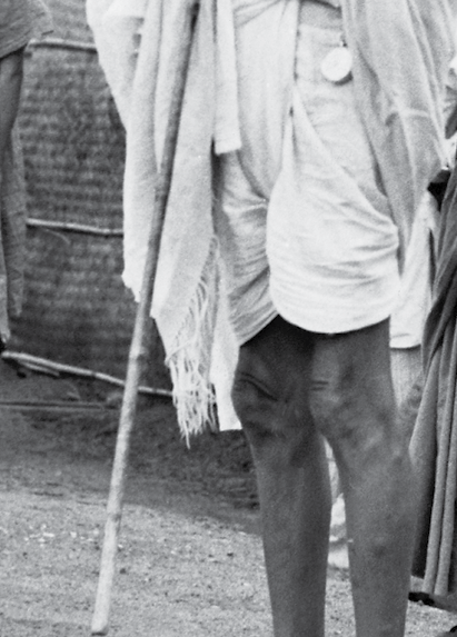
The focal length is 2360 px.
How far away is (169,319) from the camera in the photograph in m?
3.68

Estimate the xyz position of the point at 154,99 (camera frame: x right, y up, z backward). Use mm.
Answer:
(-116, 340, -3657)

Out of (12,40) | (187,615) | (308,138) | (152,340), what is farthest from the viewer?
(152,340)

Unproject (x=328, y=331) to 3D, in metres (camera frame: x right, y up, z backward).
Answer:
(0.15, -0.02, -3.45)

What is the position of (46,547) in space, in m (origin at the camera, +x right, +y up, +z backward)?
(-0.45, -0.56, -5.79)

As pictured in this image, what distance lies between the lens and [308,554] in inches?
143

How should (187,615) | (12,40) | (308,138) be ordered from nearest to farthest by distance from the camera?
(308,138), (187,615), (12,40)

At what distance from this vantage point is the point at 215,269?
371 centimetres

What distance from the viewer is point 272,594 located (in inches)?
144

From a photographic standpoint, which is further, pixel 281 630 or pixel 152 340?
pixel 152 340

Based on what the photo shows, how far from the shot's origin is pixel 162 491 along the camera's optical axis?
24.9 feet

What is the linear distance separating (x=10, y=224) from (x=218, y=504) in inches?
47.4

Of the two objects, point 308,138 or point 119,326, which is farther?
point 119,326

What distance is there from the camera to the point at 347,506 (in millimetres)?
3542

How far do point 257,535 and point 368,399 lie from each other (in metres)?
3.13

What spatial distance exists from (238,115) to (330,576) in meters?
2.55

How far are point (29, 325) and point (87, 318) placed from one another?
13.8 inches

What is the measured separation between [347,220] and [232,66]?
1.03ft

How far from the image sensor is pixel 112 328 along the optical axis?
10.0 m

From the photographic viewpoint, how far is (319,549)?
3.65 meters

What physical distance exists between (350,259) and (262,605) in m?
2.00

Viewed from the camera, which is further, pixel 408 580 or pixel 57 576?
pixel 57 576

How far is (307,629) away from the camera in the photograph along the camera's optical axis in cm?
366
